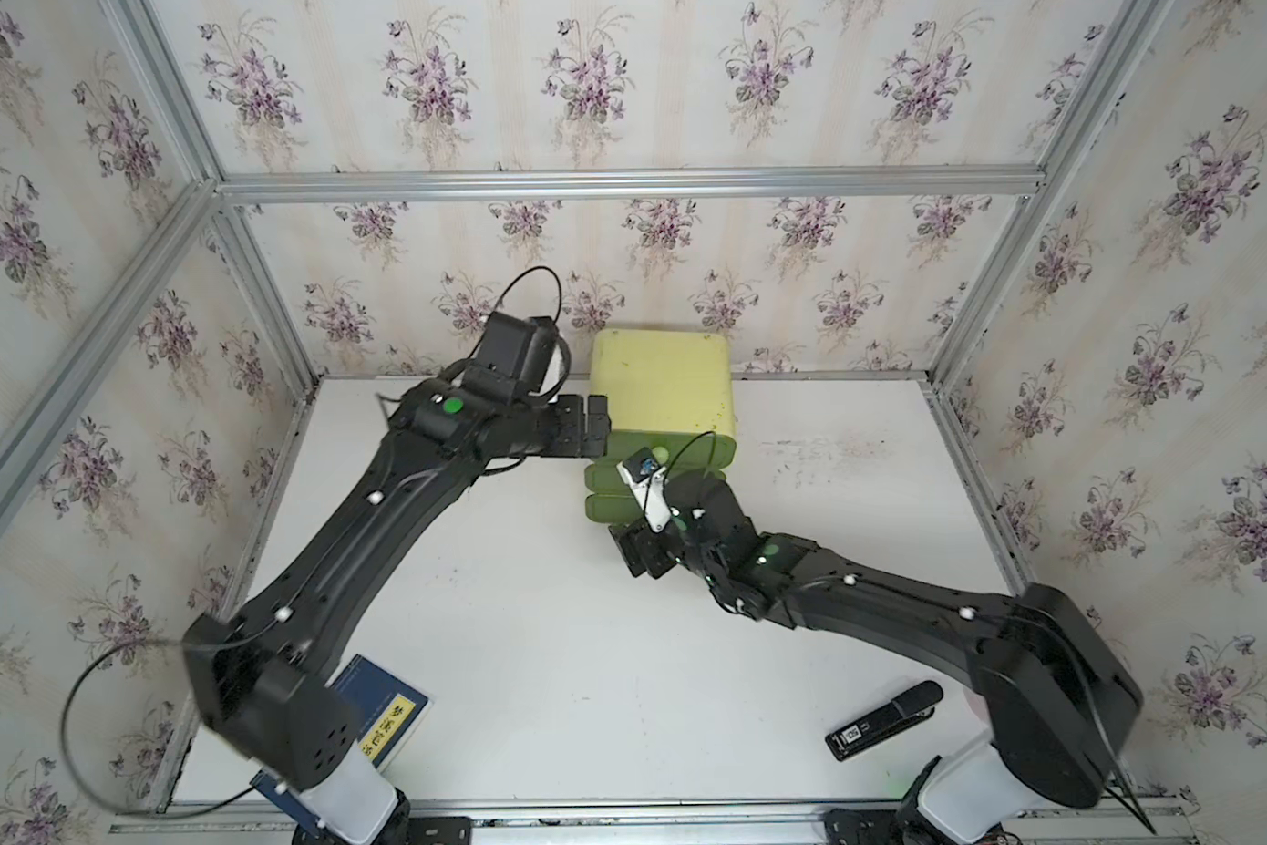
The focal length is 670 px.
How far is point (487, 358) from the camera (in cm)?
57.8
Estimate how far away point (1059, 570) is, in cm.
98.4
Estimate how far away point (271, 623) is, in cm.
43.2
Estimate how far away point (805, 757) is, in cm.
82.4
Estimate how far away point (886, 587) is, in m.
0.55
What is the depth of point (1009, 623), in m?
0.48
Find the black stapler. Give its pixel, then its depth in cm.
(910, 708), 80.6 cm
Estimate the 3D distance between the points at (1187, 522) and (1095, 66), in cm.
58.7
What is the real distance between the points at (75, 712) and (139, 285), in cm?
55.8
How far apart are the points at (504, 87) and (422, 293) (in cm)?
36.2
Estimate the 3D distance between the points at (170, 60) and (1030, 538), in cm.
138.8
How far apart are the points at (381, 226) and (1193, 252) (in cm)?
108.1
